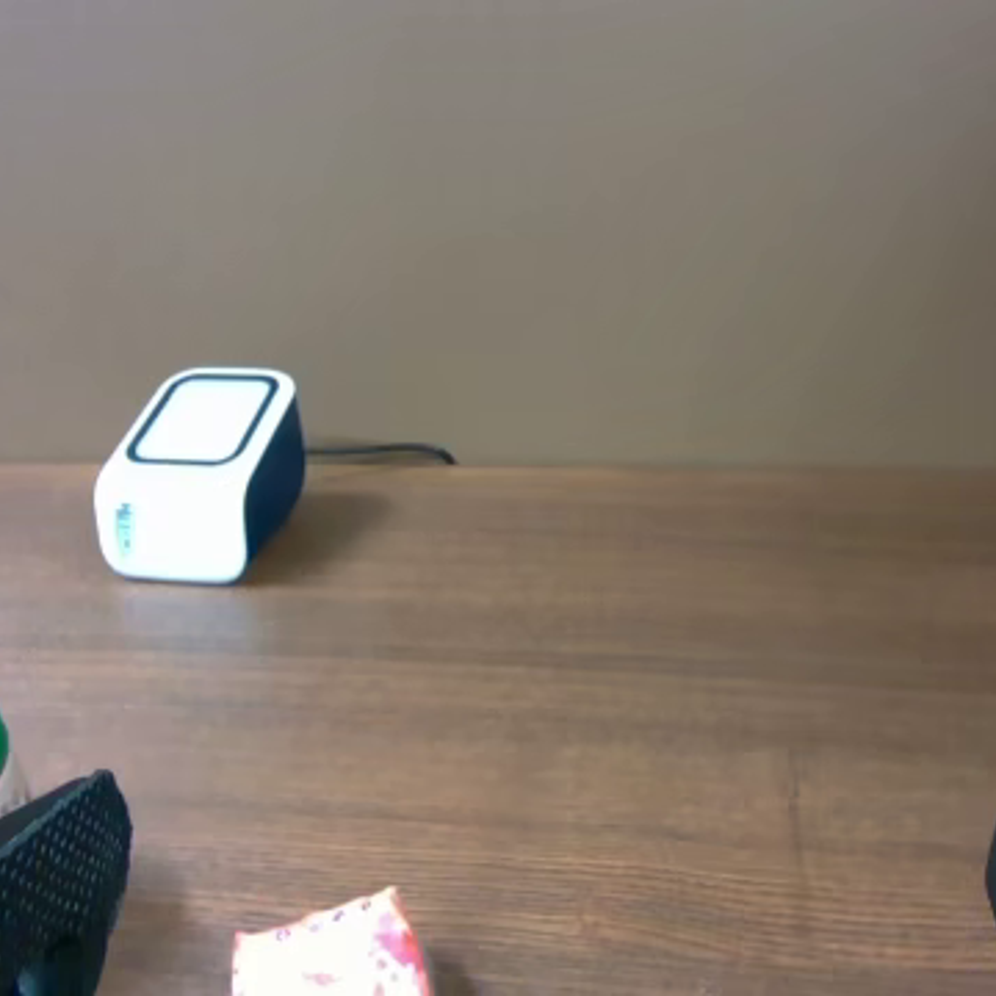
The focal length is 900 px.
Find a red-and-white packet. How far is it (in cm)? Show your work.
Position in the image: (341, 953)
Edges: (236, 942), (416, 942)
Apparent size = 416 − 236 = 180 px
True size ≈ 5.3 cm
Depth = focal length × true size ÷ apparent size = 900 × 5.3 ÷ 180 = 26.5 cm
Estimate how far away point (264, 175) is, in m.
0.563
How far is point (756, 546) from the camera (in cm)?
52.4
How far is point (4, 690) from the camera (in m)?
0.420
